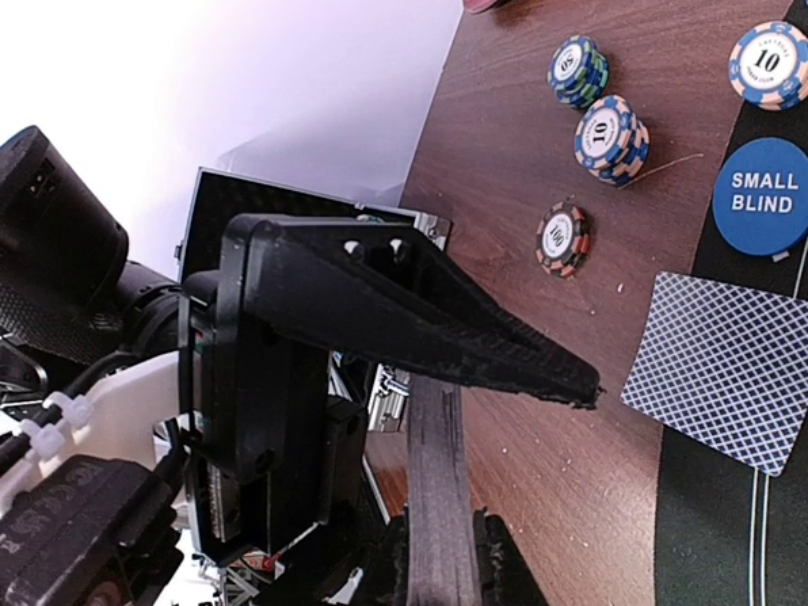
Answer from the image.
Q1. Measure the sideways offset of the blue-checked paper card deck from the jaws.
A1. About 109 millimeters right, I think.

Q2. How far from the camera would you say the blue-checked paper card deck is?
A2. Around 155 millimeters.

